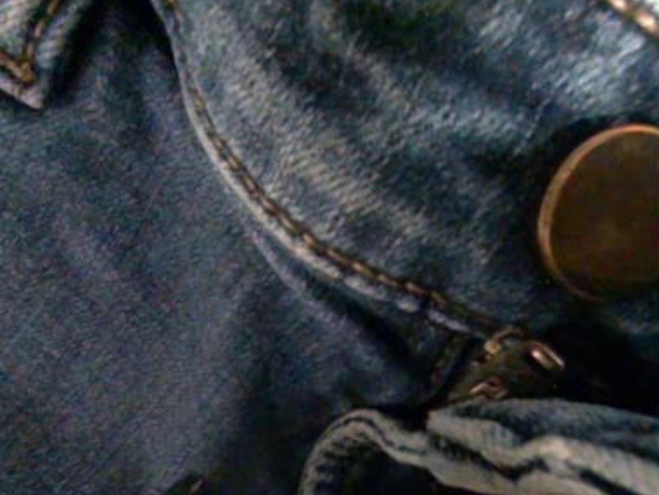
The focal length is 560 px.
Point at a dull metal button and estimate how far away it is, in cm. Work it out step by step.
Pixel: (620, 208)
Edge pixels: (588, 296), (655, 128)
Size in the image = √((655 - 588)² + (296 - 128)²) = 181 px
True size ≈ 2.5 cm
Distance = focal length × true size / size in the image = 560 × 2.5 / 181 = 7.7 cm
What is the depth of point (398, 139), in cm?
8.6
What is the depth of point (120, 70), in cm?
11.5
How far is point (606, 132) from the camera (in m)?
0.080
